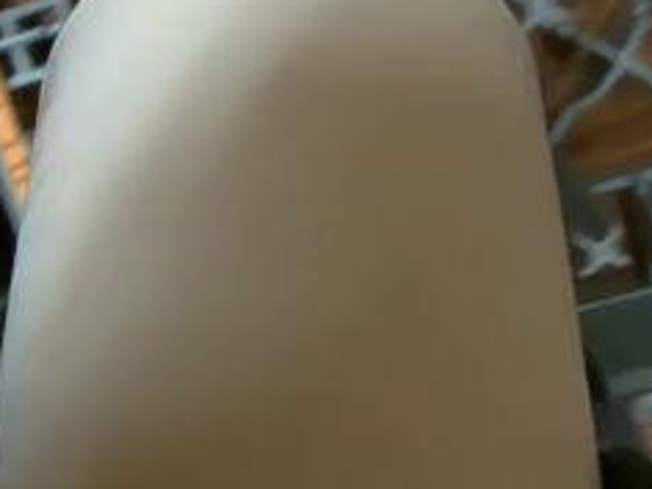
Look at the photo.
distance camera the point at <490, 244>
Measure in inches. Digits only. 3.5
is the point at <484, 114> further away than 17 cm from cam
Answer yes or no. no
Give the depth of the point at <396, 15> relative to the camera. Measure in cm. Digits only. 9.3
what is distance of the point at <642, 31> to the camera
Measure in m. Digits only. 0.229
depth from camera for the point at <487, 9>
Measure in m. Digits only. 0.103
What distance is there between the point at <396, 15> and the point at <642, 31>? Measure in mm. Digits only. 157
